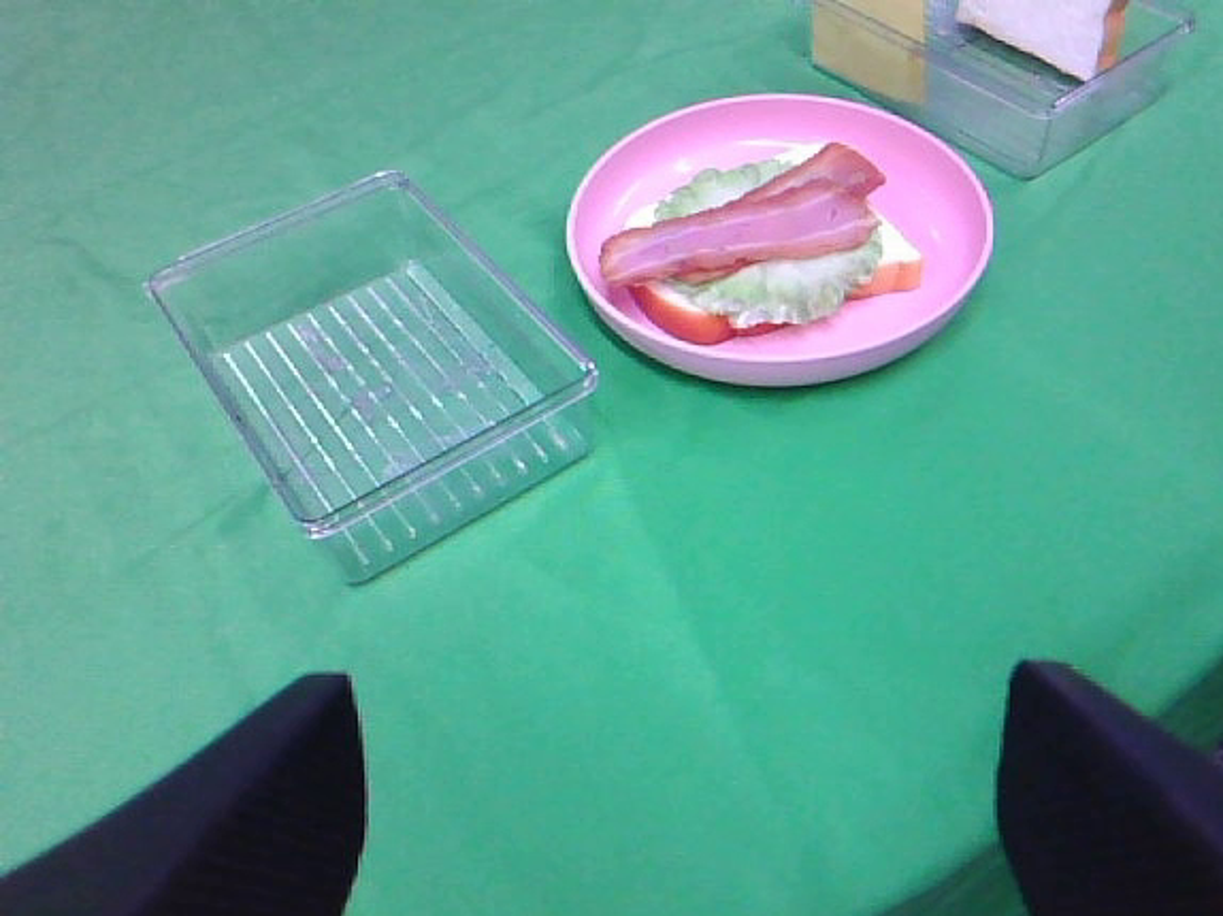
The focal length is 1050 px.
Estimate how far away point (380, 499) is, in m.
0.403
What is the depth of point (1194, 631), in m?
0.408
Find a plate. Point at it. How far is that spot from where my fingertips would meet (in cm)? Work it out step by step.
Where the fingertips would meet: pixel (677, 740), depth ≈ 12.1 cm
Plate: pixel (930, 197), depth ≈ 55.2 cm
Ahead = object depth - fingertip depth = 55.2 - 12.1 = 43.1 cm
Right of the fingertips ≈ 13.2 cm
Down from the fingertips ≈ -17.2 cm
Distance = √(ahead² + right² + down²) = √(43.1² + 13.2² + (-17.2)²) = 48.2 cm
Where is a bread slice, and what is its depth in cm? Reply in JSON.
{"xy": [1072, 33], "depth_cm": 62.2}
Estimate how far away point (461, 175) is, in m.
0.611
